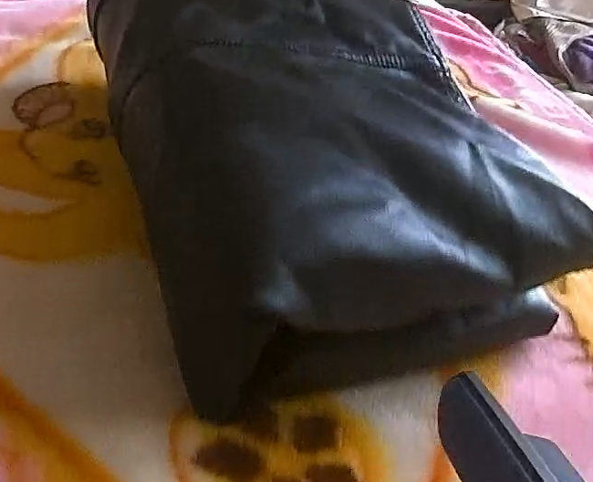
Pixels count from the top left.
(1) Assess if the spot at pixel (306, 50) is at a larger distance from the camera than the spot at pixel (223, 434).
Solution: yes
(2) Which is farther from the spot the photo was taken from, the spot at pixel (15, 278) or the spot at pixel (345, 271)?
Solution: the spot at pixel (15, 278)
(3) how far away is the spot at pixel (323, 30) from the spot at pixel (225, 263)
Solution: 6.8 in
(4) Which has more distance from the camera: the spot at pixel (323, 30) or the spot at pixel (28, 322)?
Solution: the spot at pixel (323, 30)
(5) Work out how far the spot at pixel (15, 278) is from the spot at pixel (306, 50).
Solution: 7.2 in
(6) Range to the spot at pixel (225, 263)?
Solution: 7.5 in
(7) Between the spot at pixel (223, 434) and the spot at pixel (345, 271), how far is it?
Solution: 3.0 in
